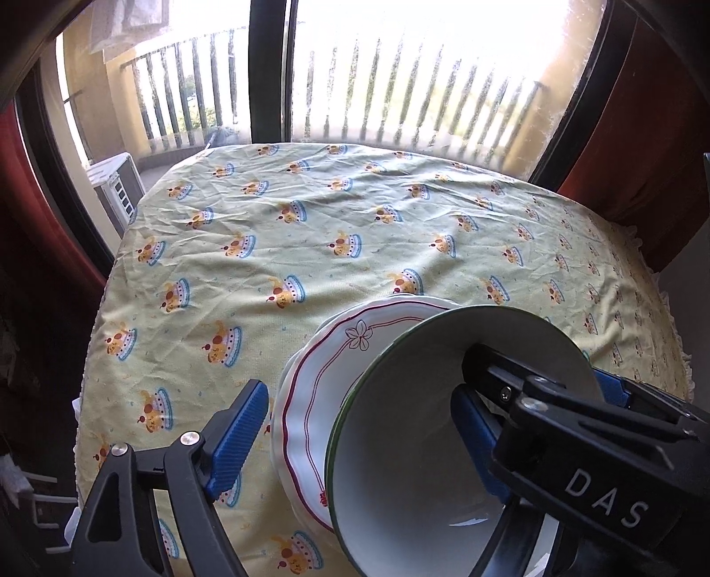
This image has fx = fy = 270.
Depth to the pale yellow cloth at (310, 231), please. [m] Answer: 0.299
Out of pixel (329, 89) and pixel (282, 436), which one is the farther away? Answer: pixel (329, 89)
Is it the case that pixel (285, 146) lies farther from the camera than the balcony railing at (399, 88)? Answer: No
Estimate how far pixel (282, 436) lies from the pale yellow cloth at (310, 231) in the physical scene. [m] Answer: 0.226
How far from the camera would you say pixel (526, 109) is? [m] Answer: 0.475
